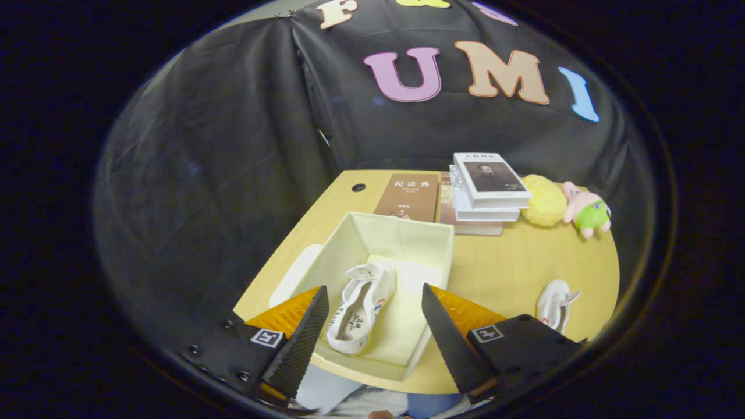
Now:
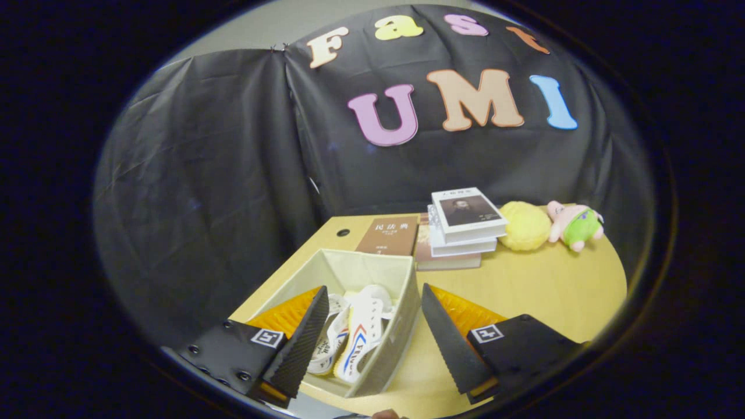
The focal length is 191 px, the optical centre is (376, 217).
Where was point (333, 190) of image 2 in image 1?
[345, 142]
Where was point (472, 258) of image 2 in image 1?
[495, 226]
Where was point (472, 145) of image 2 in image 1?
[495, 112]
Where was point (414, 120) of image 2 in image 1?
[437, 80]
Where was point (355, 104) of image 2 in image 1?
[372, 61]
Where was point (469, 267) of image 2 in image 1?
[490, 234]
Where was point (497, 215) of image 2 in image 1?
[522, 187]
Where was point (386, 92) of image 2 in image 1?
[408, 52]
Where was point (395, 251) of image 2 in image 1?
[419, 211]
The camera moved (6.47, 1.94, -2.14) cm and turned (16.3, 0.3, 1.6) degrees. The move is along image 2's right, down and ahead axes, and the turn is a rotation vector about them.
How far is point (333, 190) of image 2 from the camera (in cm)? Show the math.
In image 1: (345, 142)
Lens distortion: too large to triangulate
Depth by eye: about 106.6 cm
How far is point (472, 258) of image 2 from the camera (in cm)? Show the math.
In image 1: (495, 226)
Lens distortion: too large to triangulate
Depth by eye: about 40.8 cm
